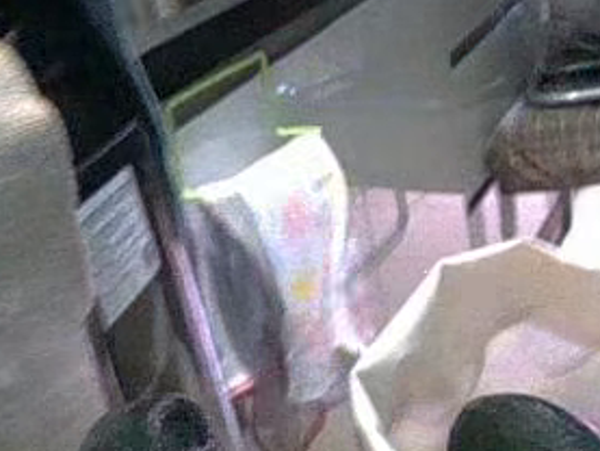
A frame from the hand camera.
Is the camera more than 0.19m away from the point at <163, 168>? yes
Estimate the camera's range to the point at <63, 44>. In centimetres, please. 35.9
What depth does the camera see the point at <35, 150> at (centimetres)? 29.3
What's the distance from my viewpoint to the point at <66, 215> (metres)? 0.306
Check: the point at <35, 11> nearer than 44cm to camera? yes
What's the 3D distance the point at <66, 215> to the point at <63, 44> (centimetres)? 8.8
